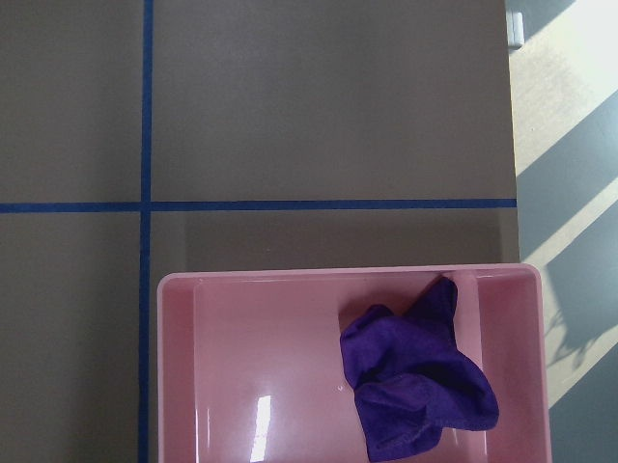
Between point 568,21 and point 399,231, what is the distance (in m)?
1.370

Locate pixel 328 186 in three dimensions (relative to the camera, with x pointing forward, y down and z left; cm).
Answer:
(48.2, -4.7, -2.0)

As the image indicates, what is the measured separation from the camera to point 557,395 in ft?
4.346

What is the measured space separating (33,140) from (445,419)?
48.5 cm

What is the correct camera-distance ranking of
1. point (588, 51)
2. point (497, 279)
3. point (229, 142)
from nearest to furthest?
point (497, 279), point (229, 142), point (588, 51)

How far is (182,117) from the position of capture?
477 mm

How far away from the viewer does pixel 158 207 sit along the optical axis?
46.8 cm

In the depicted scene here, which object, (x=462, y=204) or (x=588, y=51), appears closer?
(x=462, y=204)

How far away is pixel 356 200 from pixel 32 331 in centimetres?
35.8

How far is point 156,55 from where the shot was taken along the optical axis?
0.480 meters

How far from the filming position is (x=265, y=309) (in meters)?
0.464

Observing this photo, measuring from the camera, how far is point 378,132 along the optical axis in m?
0.490

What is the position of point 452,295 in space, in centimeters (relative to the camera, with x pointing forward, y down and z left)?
(47.0, 6.9, -15.0)

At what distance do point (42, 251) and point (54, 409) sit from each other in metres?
0.159

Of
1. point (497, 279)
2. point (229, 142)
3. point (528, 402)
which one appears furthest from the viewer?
point (229, 142)

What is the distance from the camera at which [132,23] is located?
48.0 cm

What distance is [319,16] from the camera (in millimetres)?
495

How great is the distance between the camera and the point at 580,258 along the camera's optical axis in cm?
136.7

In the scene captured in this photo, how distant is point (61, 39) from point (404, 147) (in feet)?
1.263

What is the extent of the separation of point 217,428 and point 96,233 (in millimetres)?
235

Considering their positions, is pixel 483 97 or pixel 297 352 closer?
pixel 297 352

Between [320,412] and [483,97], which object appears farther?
[483,97]

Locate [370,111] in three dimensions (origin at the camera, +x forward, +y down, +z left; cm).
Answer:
(49.1, -13.1, -6.6)
